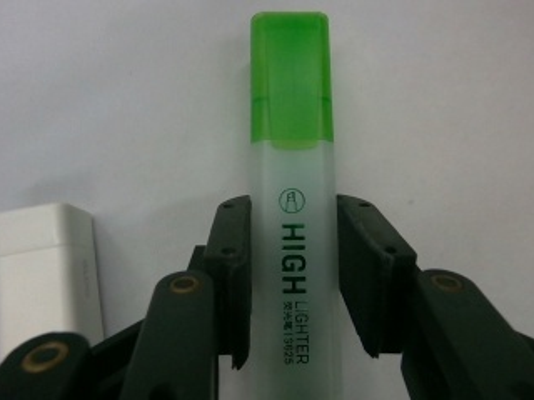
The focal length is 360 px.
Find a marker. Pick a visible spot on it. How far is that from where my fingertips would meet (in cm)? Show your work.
Where the fingertips would meet: at (294, 224), depth ≈ 11.4 cm
Marker: at (294, 227), depth ≈ 8.5 cm
Forward = object depth − fingertip depth = 8.5 − 11.4 = -2.9 cm
Right of the fingertips ≈ -0.2 cm
Down from the fingertips ≈ -0.1 cm
Distance = √(forward² + right² + down²) = √((-2.9)² + (-0.2)² + (-0.1)²) = 2.9 cm
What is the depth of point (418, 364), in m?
0.067
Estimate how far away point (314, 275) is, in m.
0.084
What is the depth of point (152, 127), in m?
0.120
